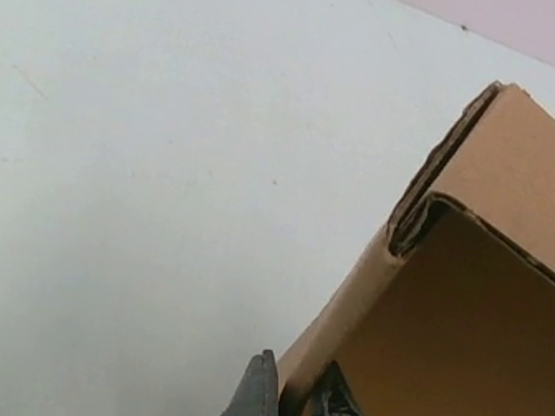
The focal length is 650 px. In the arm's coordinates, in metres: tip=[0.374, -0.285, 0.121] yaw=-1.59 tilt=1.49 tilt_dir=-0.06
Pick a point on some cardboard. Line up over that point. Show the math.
Cardboard: at (532, 327)
Going straight down, the gripper lands at: (295, 375)
Gap right in the picture ≈ 0.061 m
Gap up in the picture ≈ 0.019 m
Picture right, in the arm's axes = (cos(yaw), sin(yaw)) = (cos(-1.59), sin(-1.59)) = (-0.019, -1.000)
Picture up, in the arm's axes = (-sin(yaw), cos(yaw)) = (1.000, -0.019)
Move = gap right × picture right + gap up × picture up = 0.061 × (-0.019, -1.000) + 0.019 × (1.000, -0.019) = (0.018, -0.061) m
Target = tip + move = (0.374, -0.285) + (0.018, -0.061) = (0.392, -0.346) m
Distance to move = √(0.018² + (-0.061)²) = 0.064 m
Already lined up (within 0.02 m)? 0.064 ≥ 0.02, so no
